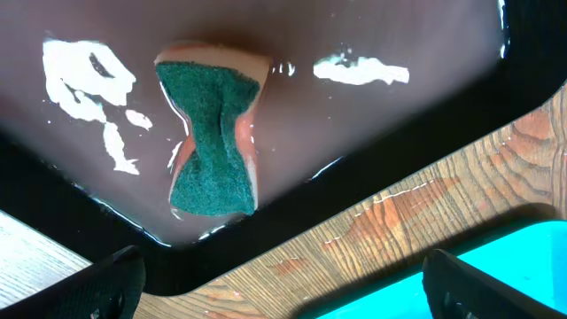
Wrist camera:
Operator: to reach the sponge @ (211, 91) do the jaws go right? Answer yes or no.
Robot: no
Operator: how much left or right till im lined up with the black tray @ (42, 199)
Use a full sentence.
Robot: For the fingers to line up with the black tray @ (42, 199), the hand should shift 13.3 centimetres to the left.
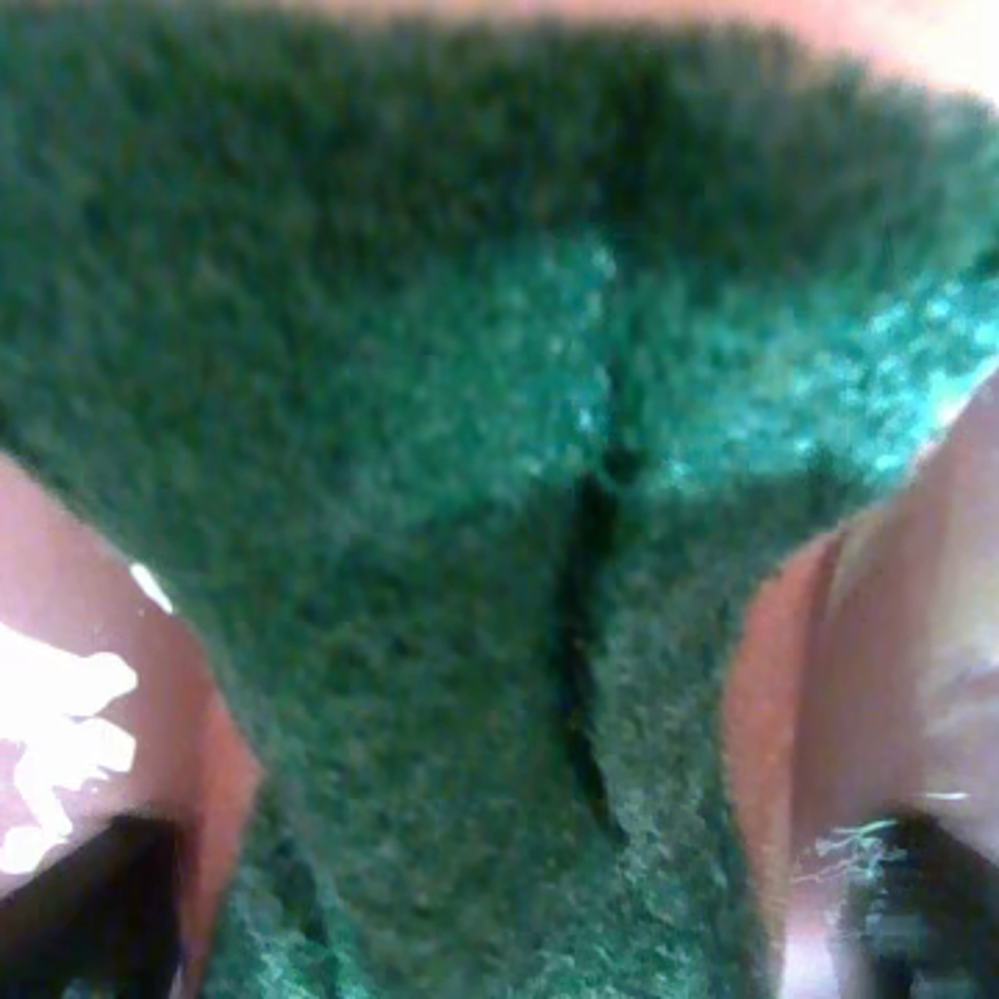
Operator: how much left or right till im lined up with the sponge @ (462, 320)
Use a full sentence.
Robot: For the fingers to line up with the sponge @ (462, 320), the hand should shift 0.3 centimetres to the left.
